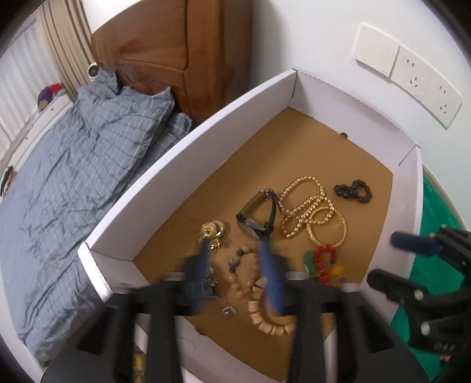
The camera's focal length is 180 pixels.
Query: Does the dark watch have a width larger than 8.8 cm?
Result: no
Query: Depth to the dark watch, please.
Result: about 21.7 cm
